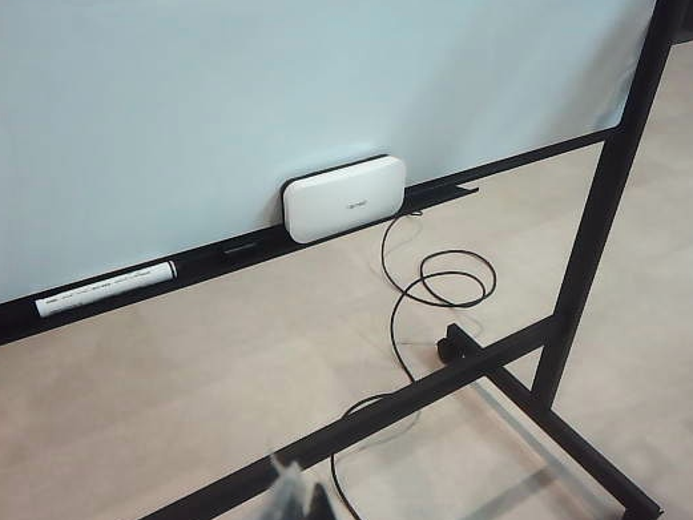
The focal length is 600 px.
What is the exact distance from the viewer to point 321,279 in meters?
1.629

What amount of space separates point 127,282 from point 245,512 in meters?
0.721

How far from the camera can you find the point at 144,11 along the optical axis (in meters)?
0.422

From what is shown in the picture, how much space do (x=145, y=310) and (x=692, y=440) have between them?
126.2 cm

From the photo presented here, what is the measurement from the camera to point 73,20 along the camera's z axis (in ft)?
1.322

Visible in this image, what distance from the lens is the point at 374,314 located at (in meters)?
1.517

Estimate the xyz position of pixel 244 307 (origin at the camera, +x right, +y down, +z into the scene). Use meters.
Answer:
(-0.260, 0.122, 1.535)

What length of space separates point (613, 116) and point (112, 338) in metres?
1.178

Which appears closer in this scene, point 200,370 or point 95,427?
point 95,427

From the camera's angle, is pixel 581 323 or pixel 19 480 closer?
pixel 19 480

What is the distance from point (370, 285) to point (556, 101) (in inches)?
37.68

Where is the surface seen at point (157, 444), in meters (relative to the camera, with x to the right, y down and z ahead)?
(-0.372, 0.365, 1.201)

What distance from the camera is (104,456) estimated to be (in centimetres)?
118.1

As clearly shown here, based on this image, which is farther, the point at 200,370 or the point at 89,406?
the point at 200,370

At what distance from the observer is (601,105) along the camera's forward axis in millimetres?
751

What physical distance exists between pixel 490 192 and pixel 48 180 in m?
1.735

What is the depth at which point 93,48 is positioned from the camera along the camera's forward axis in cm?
41.8

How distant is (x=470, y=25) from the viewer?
57.8 cm

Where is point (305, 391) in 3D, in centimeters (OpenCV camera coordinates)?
(-8.9, 28.6, 131.1)

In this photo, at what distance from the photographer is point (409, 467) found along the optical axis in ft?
3.790

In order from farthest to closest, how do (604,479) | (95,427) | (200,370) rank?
(200,370), (95,427), (604,479)

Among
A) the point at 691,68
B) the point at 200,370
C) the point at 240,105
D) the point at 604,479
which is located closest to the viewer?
the point at 240,105

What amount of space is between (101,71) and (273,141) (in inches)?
5.89
